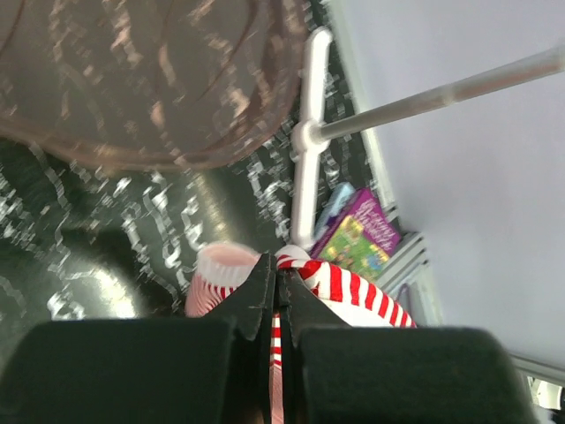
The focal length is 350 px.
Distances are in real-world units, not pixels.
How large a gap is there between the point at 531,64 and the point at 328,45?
1.294ft

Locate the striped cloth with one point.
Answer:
(357, 287)

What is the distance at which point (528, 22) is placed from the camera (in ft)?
1.682

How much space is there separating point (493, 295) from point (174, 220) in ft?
2.243

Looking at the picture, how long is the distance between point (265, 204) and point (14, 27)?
0.354 m

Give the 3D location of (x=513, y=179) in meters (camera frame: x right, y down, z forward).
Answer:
(0.415, -0.064, 0.615)

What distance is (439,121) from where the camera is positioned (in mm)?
669

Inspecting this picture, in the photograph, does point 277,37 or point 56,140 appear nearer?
point 56,140

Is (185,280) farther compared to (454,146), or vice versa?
(454,146)

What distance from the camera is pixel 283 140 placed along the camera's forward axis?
1.834ft

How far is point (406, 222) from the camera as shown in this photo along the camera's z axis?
0.817 meters

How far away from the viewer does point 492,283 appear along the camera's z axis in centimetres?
72.8

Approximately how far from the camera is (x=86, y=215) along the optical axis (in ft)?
1.260

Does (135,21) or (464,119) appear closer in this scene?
(135,21)

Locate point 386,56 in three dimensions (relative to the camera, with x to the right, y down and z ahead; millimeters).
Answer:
(207, -322, 692)

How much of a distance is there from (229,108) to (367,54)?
38.2 centimetres

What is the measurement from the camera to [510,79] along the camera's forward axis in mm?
321

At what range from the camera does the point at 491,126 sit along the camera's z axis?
60.7 cm
